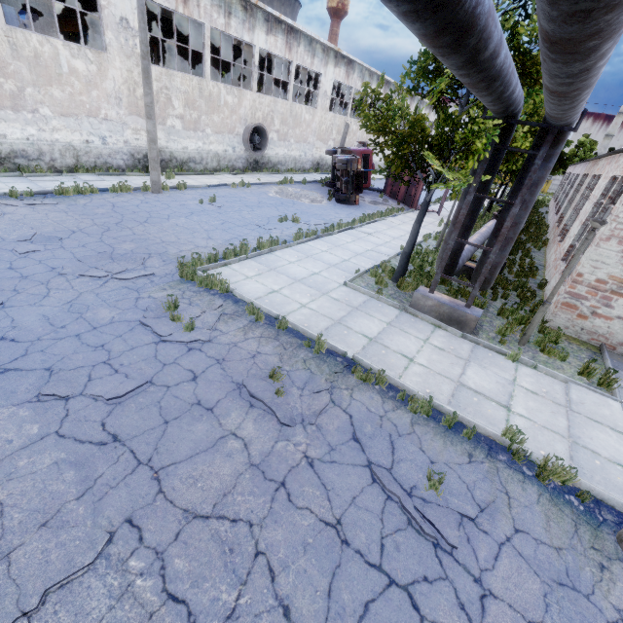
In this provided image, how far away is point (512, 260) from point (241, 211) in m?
12.9

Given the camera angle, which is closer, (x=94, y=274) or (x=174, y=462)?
(x=174, y=462)

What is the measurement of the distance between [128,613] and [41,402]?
10.3ft

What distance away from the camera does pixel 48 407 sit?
446cm

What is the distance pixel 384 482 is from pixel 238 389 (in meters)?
2.69

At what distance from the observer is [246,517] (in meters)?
3.67

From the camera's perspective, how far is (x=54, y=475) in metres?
3.71

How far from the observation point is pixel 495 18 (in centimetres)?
303

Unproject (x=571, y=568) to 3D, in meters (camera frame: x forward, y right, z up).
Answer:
(3.78, 3.16, -3.11)

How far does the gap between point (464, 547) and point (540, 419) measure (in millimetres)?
3416

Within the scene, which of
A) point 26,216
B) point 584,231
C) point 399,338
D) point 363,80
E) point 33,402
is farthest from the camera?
point 363,80

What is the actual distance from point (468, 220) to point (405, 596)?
773 centimetres

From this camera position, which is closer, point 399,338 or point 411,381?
point 411,381

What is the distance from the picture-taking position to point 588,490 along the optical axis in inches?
184

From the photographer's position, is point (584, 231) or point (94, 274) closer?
point (94, 274)

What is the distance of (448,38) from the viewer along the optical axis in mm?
2660

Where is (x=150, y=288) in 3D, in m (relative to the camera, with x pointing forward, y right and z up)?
(7.64, -3.95, 0.56)

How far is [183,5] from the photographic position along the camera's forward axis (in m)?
16.7

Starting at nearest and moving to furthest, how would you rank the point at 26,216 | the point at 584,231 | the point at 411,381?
the point at 411,381 < the point at 26,216 < the point at 584,231

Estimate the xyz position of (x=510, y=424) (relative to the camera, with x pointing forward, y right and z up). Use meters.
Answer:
(5.18, 3.31, -1.88)

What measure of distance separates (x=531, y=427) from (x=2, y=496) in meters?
7.79

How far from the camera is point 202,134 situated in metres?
20.6

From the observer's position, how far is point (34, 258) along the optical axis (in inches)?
313
